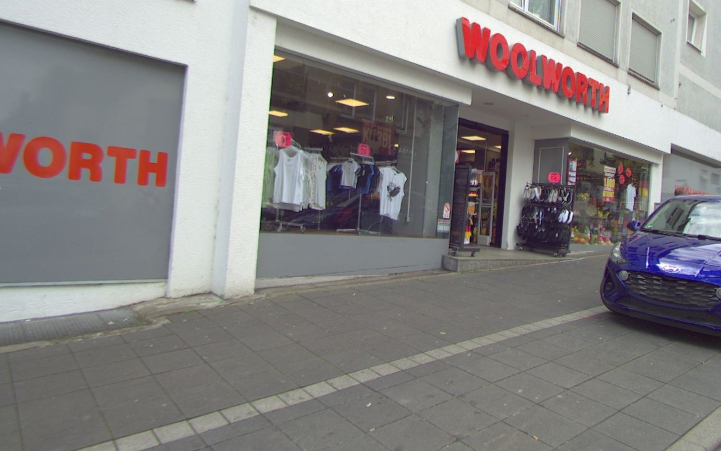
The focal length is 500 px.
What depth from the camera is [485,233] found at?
39.0 feet

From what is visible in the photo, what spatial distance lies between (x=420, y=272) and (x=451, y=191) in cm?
171

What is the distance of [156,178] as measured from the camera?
5.88m

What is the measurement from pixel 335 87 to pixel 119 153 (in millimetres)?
5580

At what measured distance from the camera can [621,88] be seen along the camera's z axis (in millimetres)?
11267

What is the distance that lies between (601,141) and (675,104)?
3880mm

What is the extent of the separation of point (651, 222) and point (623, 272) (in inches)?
45.5

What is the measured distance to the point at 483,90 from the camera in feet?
28.8

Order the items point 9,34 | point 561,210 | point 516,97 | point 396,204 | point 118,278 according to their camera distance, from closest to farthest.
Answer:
point 9,34 → point 118,278 → point 396,204 → point 516,97 → point 561,210

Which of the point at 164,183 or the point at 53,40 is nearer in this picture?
the point at 53,40

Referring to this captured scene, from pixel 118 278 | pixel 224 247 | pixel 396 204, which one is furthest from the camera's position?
pixel 396 204

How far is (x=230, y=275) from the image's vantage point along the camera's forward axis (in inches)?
236

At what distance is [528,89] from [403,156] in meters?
2.67

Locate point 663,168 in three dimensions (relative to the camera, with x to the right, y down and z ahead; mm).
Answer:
(8638, -1542, 13587)

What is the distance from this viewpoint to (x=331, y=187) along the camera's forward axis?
8.48 meters

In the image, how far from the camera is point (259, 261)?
255 inches

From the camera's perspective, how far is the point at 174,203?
19.8 ft

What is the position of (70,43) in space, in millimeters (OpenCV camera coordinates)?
(-2966, -1801, 5307)

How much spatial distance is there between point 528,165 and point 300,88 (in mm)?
5428

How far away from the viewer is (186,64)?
596 cm

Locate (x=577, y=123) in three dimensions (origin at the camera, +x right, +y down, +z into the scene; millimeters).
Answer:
(4771, -2137, 10552)

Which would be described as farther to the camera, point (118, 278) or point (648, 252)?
point (118, 278)

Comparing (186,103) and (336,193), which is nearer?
(186,103)
